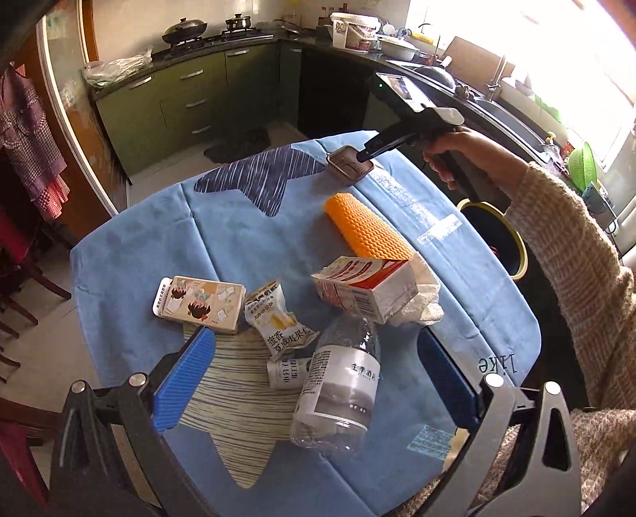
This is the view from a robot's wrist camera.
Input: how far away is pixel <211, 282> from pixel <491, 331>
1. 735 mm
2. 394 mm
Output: 2
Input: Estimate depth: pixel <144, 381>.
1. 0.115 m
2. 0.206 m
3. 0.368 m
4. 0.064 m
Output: 4
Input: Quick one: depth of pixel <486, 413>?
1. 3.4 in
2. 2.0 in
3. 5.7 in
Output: 2
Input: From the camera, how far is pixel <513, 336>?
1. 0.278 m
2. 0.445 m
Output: 1
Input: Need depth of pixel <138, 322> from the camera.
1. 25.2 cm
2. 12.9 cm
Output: 1
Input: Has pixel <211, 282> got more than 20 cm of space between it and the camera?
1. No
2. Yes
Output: 2
